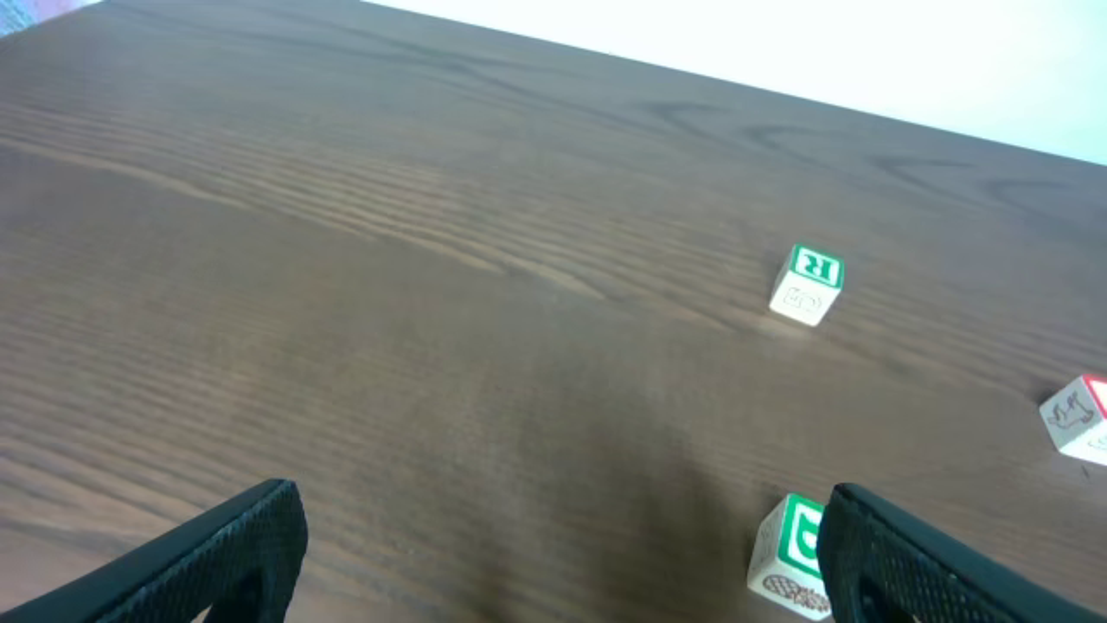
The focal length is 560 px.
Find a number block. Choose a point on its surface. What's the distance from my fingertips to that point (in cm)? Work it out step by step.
Where the fingertips would meet: pixel (552, 511), depth ≈ 9.5 cm
Number block: pixel (1075, 414), depth ≈ 28.1 cm
Forward = object depth - fingertip depth = 28.1 - 9.5 = 18.6 cm
Right of the fingertips ≈ 26.2 cm
Down from the fingertips ≈ 1.8 cm
Total distance = √(forward² + right² + down²) = √(18.6² + 26.2² + 1.8²) = 32.2 cm
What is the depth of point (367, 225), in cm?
34.0
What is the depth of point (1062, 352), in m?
0.340
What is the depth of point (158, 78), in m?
0.427
